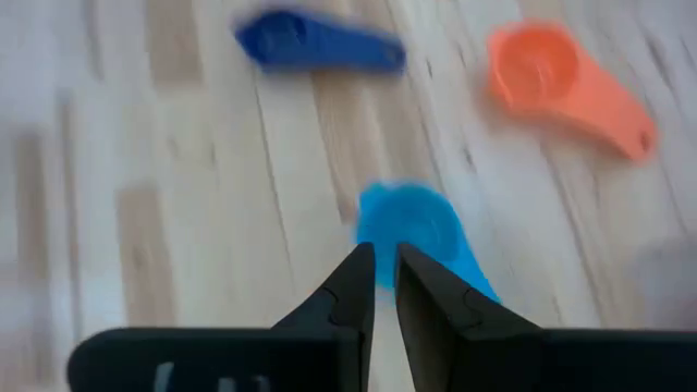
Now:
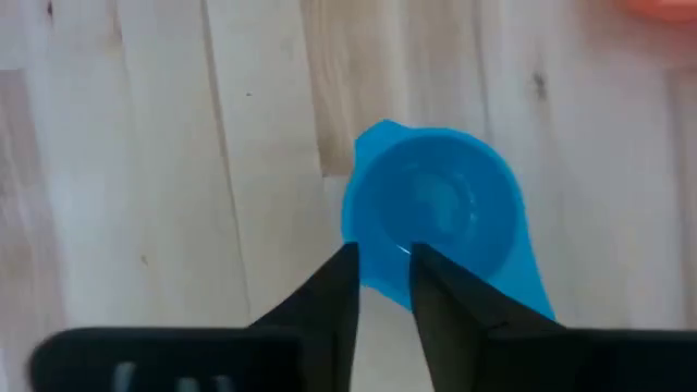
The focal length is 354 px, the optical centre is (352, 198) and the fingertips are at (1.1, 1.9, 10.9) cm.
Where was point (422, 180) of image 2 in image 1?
[403, 219]
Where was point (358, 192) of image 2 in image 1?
[365, 229]
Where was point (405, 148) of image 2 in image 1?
[389, 200]
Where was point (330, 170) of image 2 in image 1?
[346, 220]
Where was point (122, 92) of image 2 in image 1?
[216, 186]
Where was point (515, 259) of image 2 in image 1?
[461, 260]
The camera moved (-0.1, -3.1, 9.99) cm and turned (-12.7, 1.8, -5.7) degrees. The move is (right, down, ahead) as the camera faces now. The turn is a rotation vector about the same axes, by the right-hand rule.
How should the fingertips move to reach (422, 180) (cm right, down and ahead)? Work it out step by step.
Same point in image 1: (403, 219)
Lens distortion: small
Corrected for the turn = (403, 219) rotated by (12.7, -1.8, 5.7) degrees = (394, 145)
Shift in y = 145 - 180 = -35 px
Pixels from centre = 145 - 198 = -53 px
Depth = (focal length * move down - pixels from centre * move ahead) / shift = (354 * (-3.1) - (-53) * 9.99) / (-35) = (-1097.4 - (-529.47)) / (-35) = -567.93 / (-35) = 16.2 cm
Right of the camera = (x - centre x) * depth / focal length = (422 - 352) * 16.2 / 354 = 3.2 cm
Down from the camera = (y - centre y) * depth / focal length = (180 - 198) * 16.2 / 354 = -0.8 cm
From the fingertips = (right, down, depth) - fingertips = (3.2, -0.8, 16.2) - (1.1, 1.9, 10.9) = (2.1, -2.7, 5.3) cm
Between the fingers? no
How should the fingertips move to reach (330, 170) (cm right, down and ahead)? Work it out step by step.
Same point in image 1: (346, 220)
Lens distortion: small
Corrected for the turn = (346, 220) rotated by (12.7, -1.8, 5.7) degrees = (336, 140)
Shift in y = 140 - 170 = -30 px
Pixels from centre = 140 - 198 = -58 px
Depth = (focal length * move down - pixels from centre * move ahead) / shift = (354 * (-3.1) - (-58) * 9.99) / (-30) = (-1097.4 - (-579.42)) / (-30) = -517.98 / (-30) = 17.3 cm
Right of the camera = (x - centre x) * depth / focal length = (330 - 352) * 17.3 / 354 = -1.1 cm
Down from the camera = (y - centre y) * depth / focal length = (170 - 198) * 17.3 / 354 = -1.4 cm
From the fingertips = (right, down, depth) - fingertips = (-1.1, -1.4, 17.3) - (1.1, 1.9, 10.9) = (-2.2, -3.3, 6.4) cm
Between the fingers? no
